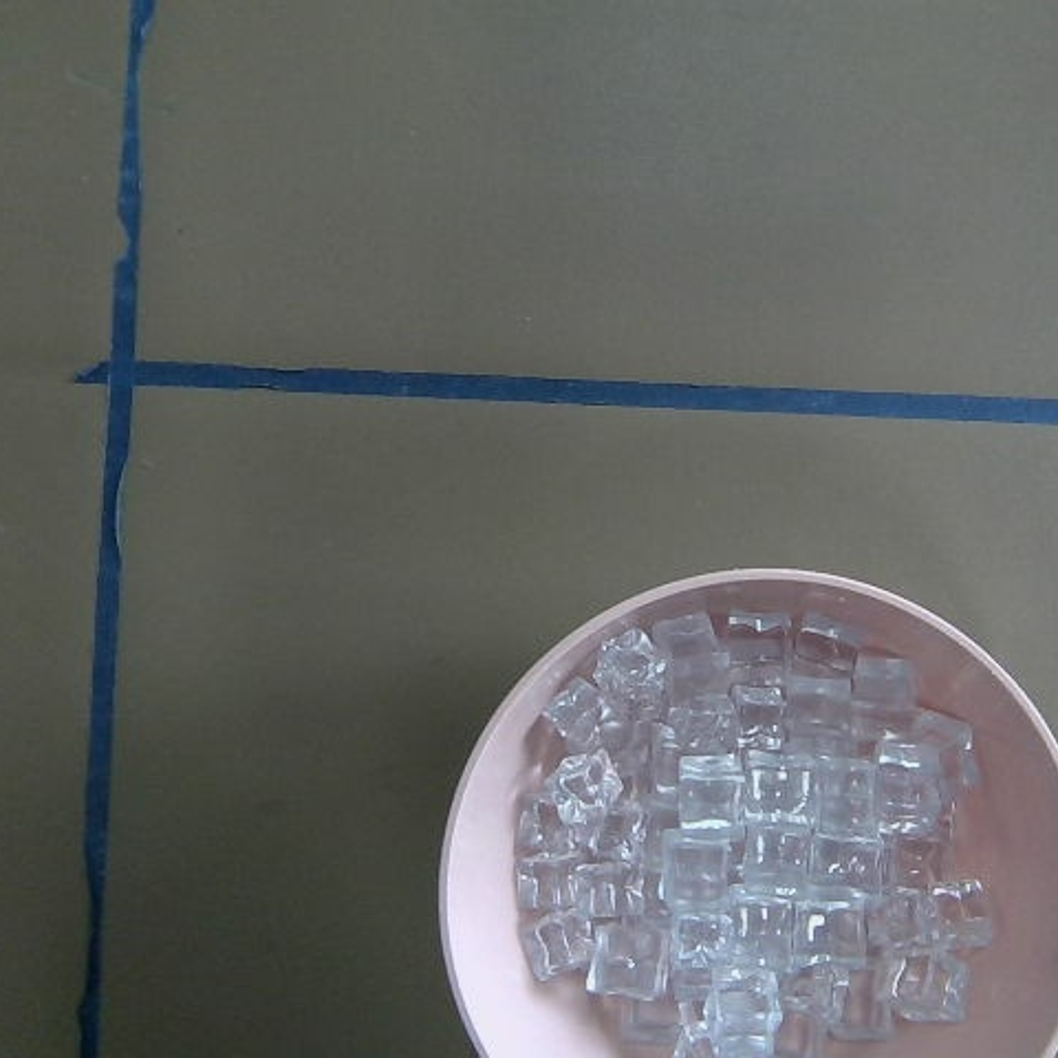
- Measure the width of the ice near <558, 937> from the image.
- ~2.3 centimeters
- Checking: how far is the ice near <558, 937> from the pink bowl near <1019, 838>?
- ~16.3 centimeters
- distance camera the pink bowl
- ~34.3 centimeters
- Estimate how far from the lens the ice near <558, 937> is.
- ~35.9 centimeters
